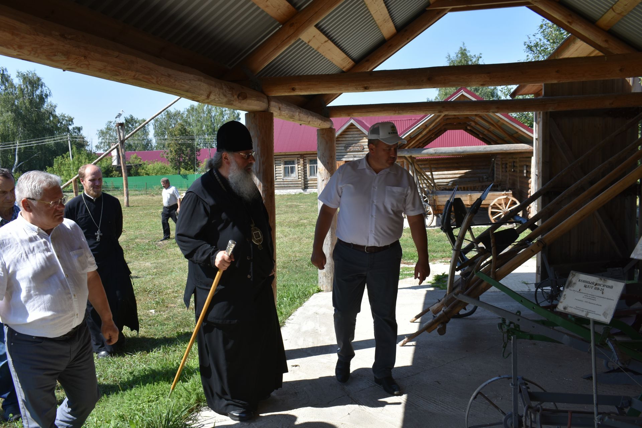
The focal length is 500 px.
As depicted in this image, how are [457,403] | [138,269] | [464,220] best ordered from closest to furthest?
[464,220] → [457,403] → [138,269]

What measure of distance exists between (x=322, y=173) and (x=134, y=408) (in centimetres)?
465

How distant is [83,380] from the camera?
2873mm

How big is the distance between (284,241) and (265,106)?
30.4ft

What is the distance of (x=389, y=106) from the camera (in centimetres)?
731

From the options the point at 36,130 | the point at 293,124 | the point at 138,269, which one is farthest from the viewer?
the point at 36,130

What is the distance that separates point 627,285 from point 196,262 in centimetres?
374

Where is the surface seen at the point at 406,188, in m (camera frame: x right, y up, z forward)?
(0.69, 0.21, 4.03)

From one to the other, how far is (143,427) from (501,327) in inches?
95.1

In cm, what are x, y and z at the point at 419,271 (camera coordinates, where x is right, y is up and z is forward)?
(82, -47, 412)

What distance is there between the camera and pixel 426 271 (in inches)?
162

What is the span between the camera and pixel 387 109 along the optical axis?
731 cm

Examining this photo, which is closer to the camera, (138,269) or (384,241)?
(384,241)

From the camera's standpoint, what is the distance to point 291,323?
19.4 feet

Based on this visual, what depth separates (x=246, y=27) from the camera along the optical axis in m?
4.69

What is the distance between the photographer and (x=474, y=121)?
53.7 ft

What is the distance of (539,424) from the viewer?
2.62 m

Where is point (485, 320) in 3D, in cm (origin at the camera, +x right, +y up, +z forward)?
(196, -127, 594)

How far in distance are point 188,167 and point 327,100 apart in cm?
5602

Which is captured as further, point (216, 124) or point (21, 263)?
point (216, 124)

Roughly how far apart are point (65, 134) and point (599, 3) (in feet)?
202

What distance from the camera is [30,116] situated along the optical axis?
5219 centimetres

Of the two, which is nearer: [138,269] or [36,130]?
[138,269]
